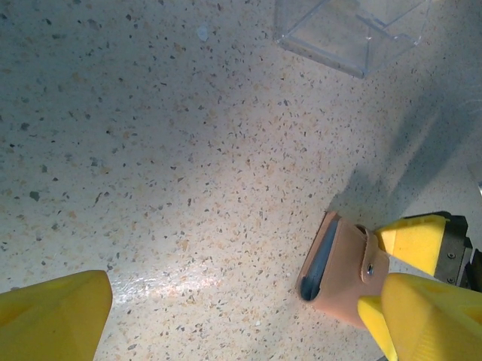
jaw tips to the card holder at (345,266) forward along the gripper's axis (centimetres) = 11.2
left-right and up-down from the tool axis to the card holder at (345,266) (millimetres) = right: 80, down: 96
